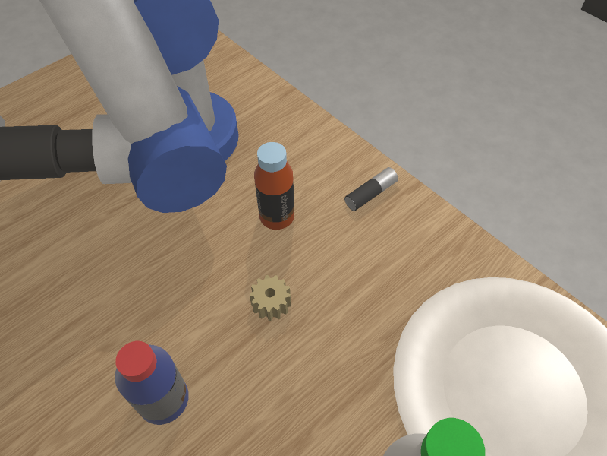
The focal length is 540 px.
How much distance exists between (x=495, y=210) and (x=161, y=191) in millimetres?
1453

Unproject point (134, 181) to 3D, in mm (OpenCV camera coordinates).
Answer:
(-170, -47, 548)

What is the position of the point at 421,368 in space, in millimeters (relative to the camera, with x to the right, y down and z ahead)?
(115, 137, 530)

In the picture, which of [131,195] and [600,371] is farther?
[131,195]

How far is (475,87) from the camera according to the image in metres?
2.132

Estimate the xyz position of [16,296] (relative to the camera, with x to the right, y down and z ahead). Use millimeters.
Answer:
(-312, 75, 591)

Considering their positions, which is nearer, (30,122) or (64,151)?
(64,151)

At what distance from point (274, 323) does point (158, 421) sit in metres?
0.147

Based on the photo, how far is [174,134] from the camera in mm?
538

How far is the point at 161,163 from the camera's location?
0.534m

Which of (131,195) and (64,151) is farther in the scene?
(131,195)

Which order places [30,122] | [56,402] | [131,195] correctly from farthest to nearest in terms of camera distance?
[30,122] > [131,195] > [56,402]

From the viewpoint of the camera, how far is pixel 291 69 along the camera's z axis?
2.200 metres

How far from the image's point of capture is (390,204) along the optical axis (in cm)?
65.7

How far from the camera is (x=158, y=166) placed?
21.05 inches

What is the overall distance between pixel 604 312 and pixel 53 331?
1527 millimetres

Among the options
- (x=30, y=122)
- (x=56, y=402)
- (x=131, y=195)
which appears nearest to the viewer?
(x=56, y=402)

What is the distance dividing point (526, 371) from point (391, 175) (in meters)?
0.264

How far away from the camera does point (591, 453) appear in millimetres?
487

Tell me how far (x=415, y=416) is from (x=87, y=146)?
0.420 metres

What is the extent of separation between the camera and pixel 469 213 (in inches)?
70.29

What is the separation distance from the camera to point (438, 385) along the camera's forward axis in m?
0.525

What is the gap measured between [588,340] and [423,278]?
0.565 feet
